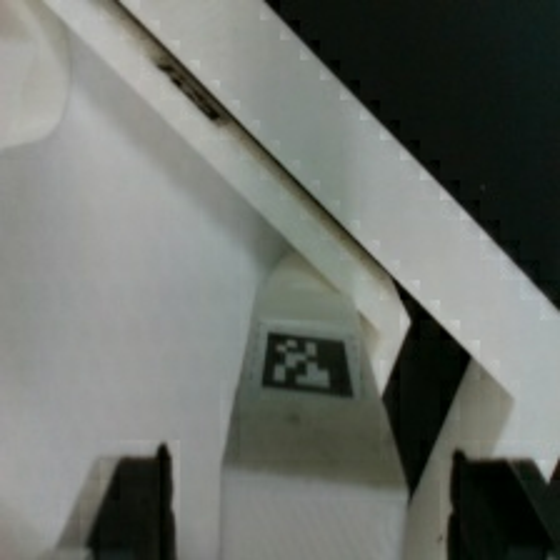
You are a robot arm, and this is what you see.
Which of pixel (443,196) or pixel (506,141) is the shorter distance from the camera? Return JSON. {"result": "pixel (443,196)"}
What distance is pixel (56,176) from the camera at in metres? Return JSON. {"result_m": 0.149}
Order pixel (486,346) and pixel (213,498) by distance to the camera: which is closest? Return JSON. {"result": "pixel (486,346)"}
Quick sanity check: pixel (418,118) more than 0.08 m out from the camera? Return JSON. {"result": true}
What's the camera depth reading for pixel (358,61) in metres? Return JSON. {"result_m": 0.140}
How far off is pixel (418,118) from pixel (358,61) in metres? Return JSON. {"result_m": 0.025}
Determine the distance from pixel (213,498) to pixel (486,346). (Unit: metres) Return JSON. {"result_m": 0.110}
